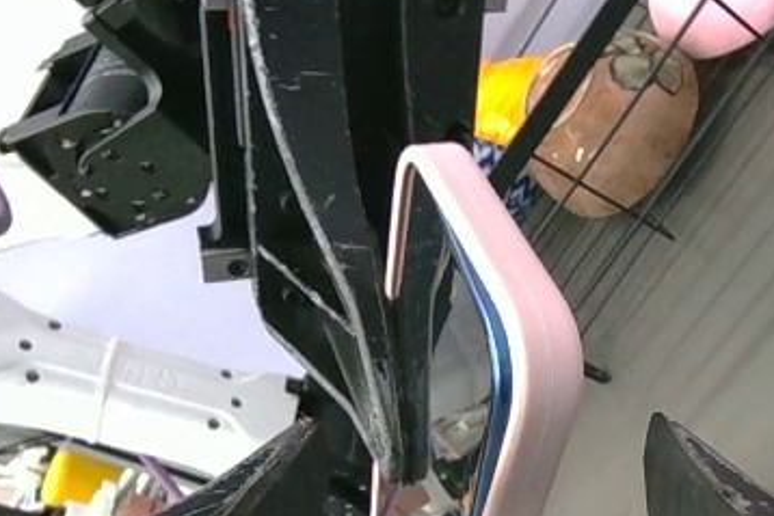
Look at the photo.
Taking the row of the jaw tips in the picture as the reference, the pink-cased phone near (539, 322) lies above it.
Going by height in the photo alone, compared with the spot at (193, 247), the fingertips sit lower.
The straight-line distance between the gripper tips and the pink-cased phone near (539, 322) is 3.0 centimetres.
